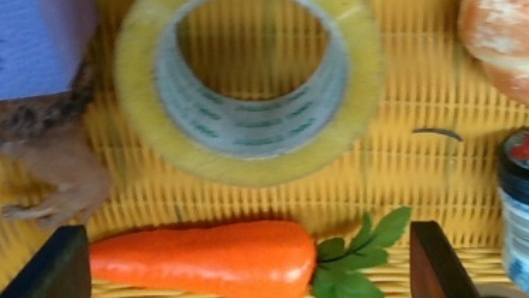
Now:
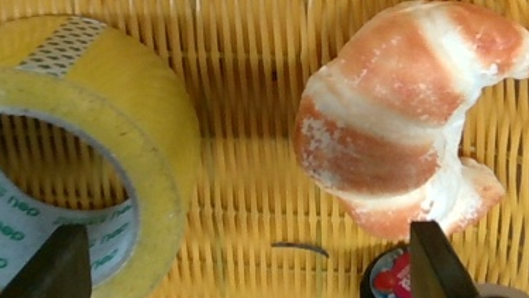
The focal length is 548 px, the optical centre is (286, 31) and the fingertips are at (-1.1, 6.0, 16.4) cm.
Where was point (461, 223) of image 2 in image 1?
out of view
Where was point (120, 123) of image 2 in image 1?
out of view
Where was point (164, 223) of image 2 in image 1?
[368, 84]
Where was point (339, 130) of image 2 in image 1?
[520, 1]
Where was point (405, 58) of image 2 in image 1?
out of view
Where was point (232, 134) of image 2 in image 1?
[390, 29]
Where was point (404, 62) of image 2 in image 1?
out of view
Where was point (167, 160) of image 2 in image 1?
[376, 28]
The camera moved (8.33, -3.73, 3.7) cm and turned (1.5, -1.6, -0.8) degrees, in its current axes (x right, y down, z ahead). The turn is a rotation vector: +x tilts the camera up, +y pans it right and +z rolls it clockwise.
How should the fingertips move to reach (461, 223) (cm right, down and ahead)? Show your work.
In image 1: out of view, so can't triangulate
Estimated depth ≈ 21.0 cm
Right of the camera = (x − centre x) × depth / focal length = (461 − 286) × 21.0 / 548 = 6.7 cm
Down from the camera = (y − centre y) × depth / focal length = (223 − 31) × 21.0 / 548 = 7.4 cm
From the fingertips = (right, down, depth) − fingertips = (6.7, 7.4, 21.0) − (-1.1, 6.0, 16.4) = (7.8, 1.4, 4.6) cm
Would closing now pinch that exact spot? no
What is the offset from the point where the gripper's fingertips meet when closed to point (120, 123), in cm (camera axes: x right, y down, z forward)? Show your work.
In image 1: out of view, so can't triangulate
Estimated depth ≈ 17.8 cm
Right of the camera = (x − centre x) × depth / focal length = (120 − 286) × 17.8 / 548 = -5.4 cm
Down from the camera = (y − centre y) × depth / focal length = (123 − 31) × 17.8 / 548 = 3.0 cm
From the fingertips = (right, down, depth) − fingertips = (-5.4, 3.0, 17.8) − (-1.1, 6.0, 16.4) = (-4.3, -3.0, 1.4) cm
Would closing now pinch that exact spot? no
